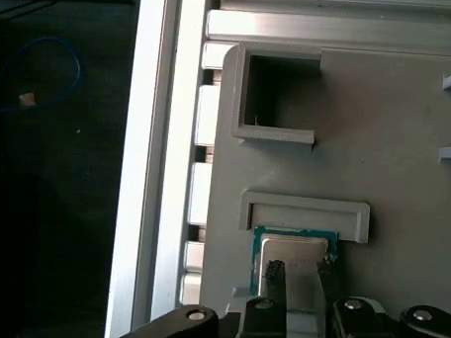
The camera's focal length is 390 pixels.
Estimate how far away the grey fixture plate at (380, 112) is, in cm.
18.4
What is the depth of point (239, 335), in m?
0.10
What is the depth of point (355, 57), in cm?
19.1
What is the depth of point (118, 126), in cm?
107.4
